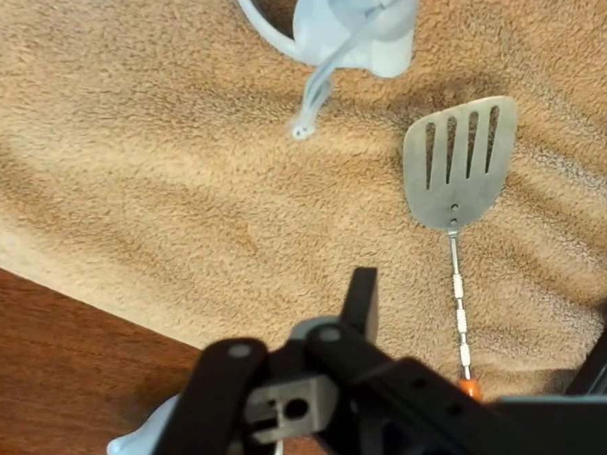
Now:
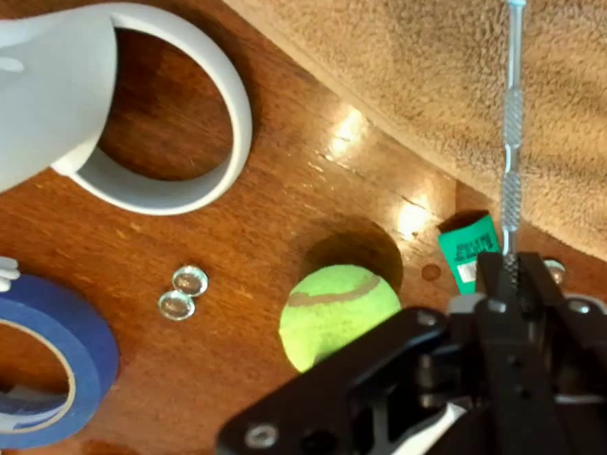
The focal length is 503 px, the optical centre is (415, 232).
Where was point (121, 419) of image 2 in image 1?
out of view
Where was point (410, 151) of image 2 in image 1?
hidden
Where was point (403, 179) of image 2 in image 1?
hidden
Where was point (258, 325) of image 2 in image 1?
out of view
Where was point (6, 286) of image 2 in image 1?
out of view
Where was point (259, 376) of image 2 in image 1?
out of view
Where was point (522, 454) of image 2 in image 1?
on the gripper
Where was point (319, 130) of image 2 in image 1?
hidden
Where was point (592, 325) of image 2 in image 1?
on the gripper
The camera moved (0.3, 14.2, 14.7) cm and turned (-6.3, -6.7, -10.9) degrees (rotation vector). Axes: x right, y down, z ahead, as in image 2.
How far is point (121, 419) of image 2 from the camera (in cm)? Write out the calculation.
In image 1: out of view, so can't triangulate
Depth by eye: about 34.6 cm
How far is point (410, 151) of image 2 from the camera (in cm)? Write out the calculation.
In image 1: hidden, so can't triangulate
Depth by eye: about 25.8 cm
